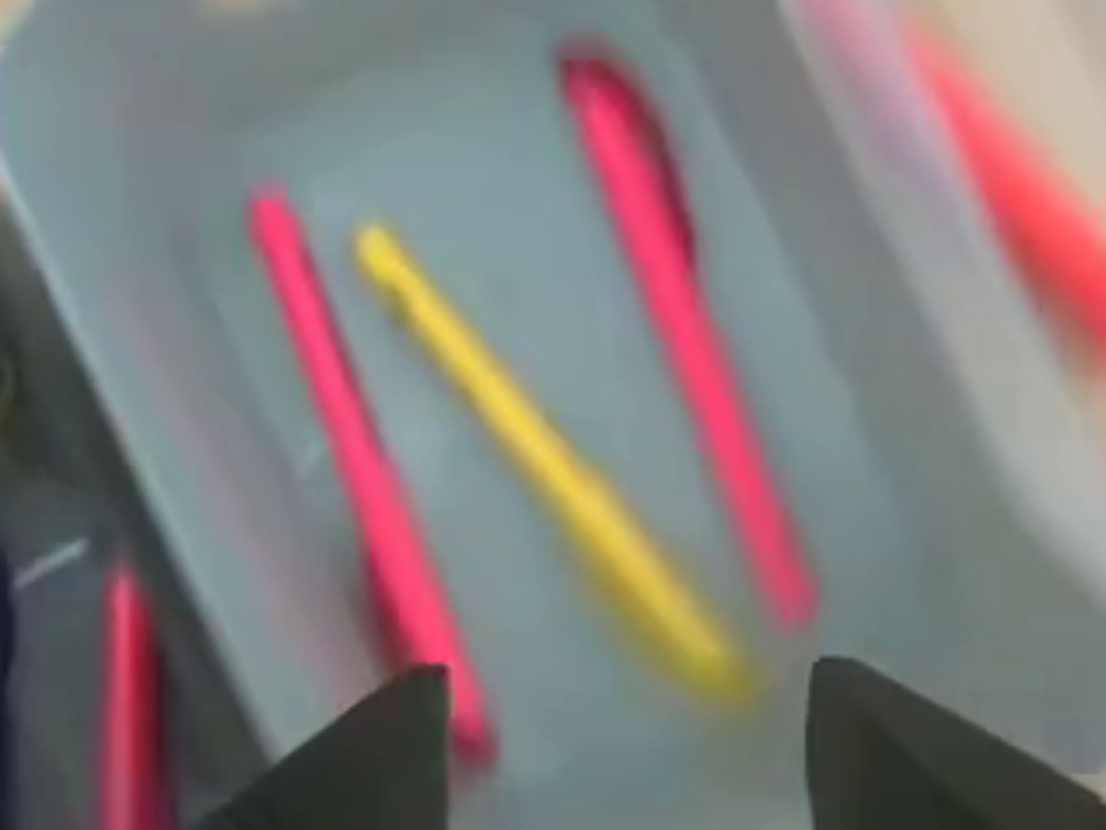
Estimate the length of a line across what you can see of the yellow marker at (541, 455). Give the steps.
True size ~ 13.5 cm
Edges: (361, 233), (736, 696)
Size in the image = sqrt((736 - 361)**2 + (696 - 233)**2) = 596 px
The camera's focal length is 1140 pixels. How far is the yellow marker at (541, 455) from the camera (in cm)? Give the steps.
Depth = focal length * true size / size in the image = 1140 * 13.5 / 596 = 25.8 cm
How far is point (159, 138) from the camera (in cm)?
23.8
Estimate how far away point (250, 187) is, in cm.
26.0
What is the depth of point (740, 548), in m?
0.262
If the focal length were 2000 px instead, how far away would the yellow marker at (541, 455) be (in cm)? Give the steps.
Depth = focal length * true size / size in the image = 2000 * 13.5 / 596 = 45.3 cm
